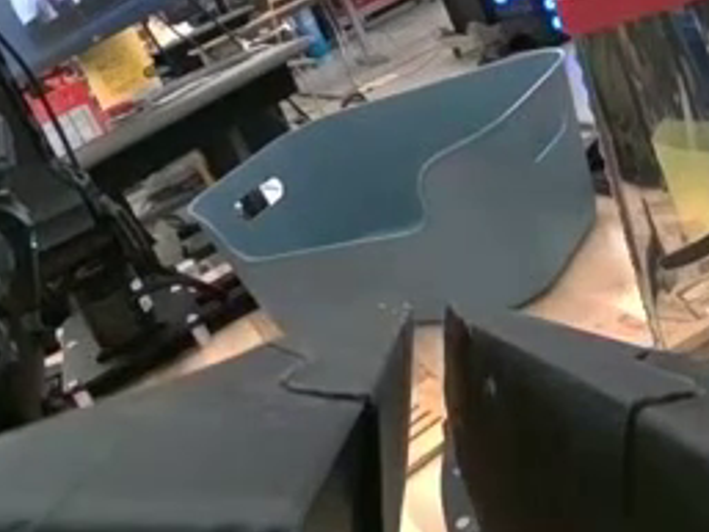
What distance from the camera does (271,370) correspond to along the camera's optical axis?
7.1 centimetres

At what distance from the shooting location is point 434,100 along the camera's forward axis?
2.296 feet

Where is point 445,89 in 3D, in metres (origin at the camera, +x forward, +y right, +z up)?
(0.693, 0.071, 0.140)

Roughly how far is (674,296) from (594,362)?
27.8 centimetres

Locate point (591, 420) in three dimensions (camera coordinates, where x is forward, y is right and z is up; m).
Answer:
(0.068, 0.018, -0.011)

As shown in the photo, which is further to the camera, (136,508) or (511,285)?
(511,285)

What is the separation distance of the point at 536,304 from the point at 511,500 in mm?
482

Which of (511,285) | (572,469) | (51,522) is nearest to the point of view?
(51,522)

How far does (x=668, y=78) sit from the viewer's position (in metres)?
0.291

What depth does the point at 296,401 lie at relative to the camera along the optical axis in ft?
0.206

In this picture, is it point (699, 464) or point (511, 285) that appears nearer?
point (699, 464)

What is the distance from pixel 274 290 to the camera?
2.115 feet

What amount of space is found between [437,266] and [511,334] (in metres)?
0.466

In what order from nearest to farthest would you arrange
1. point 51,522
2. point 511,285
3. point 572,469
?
point 51,522 < point 572,469 < point 511,285

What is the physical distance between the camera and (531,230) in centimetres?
55.0

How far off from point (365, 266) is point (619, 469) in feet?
1.694

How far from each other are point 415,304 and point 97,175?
628mm

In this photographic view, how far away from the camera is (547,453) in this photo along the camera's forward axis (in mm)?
77

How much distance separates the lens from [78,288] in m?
0.739

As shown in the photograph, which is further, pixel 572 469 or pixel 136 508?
pixel 572 469

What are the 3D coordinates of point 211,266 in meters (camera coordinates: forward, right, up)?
(0.897, -0.144, 0.002)

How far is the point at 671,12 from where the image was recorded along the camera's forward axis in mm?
277

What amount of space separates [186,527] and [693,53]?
0.922 feet
